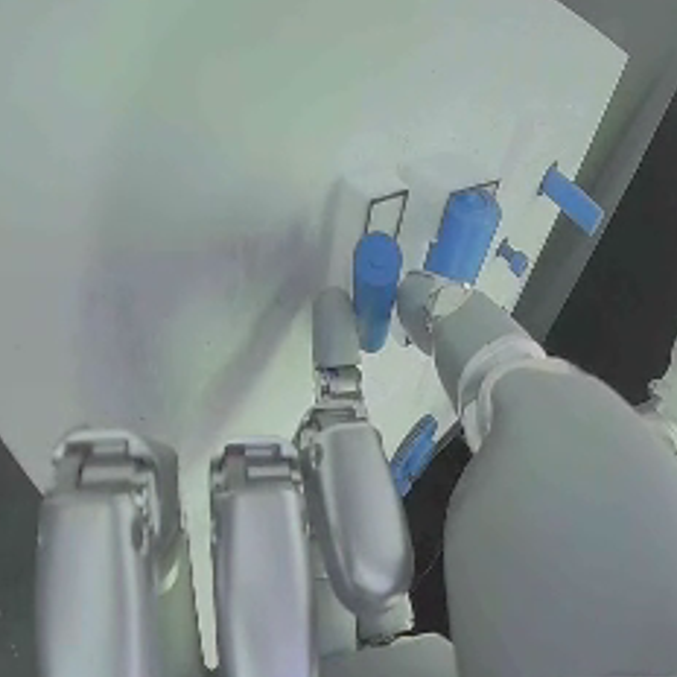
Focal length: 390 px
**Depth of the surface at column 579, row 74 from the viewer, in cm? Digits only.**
19.8

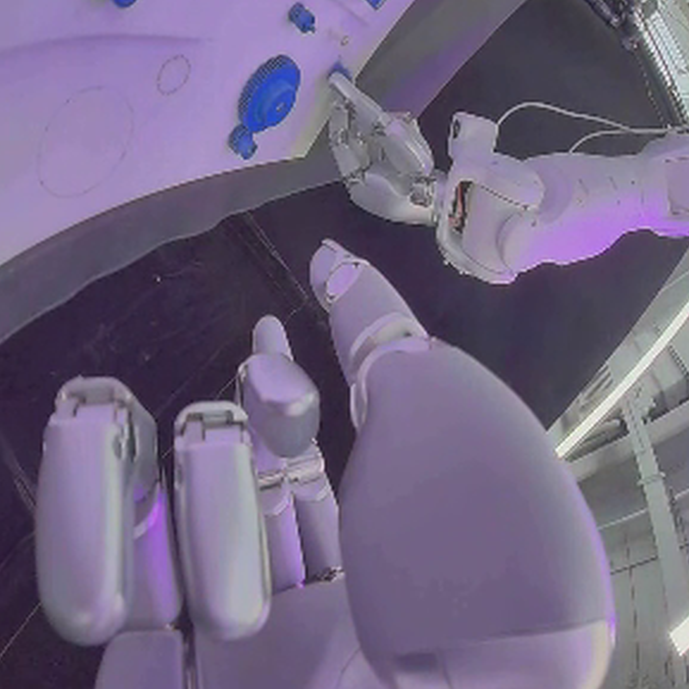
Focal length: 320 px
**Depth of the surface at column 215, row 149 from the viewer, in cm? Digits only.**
25.0

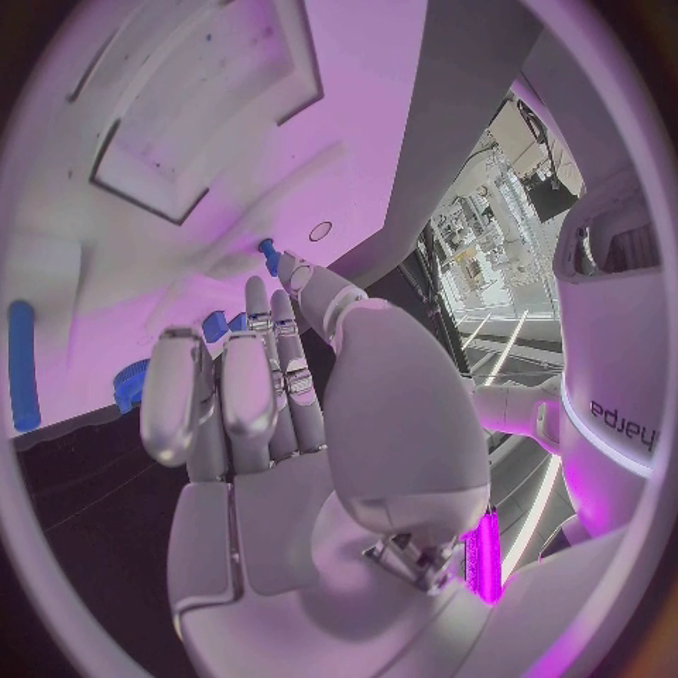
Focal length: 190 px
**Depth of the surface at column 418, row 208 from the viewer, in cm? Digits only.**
26.0

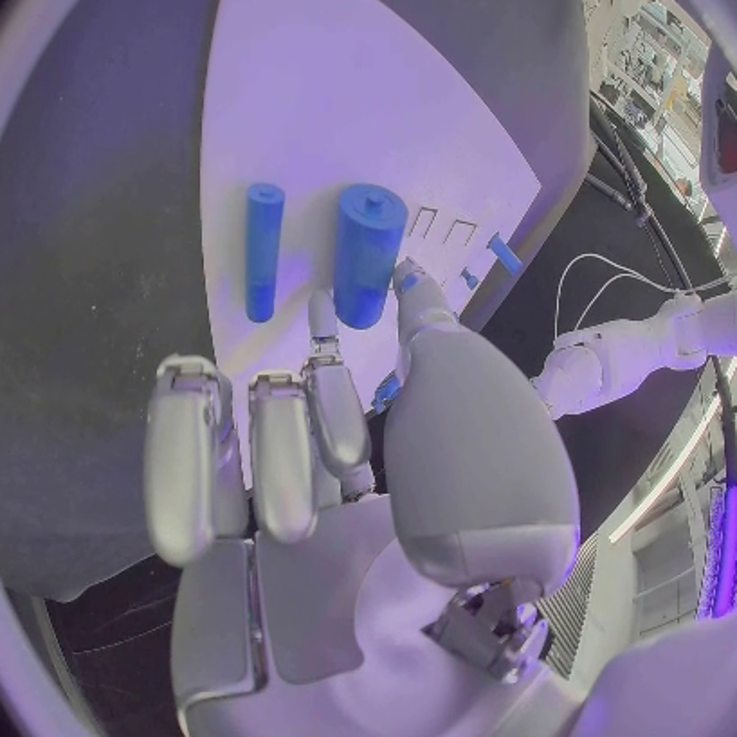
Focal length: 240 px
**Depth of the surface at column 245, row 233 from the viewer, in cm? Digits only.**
8.4

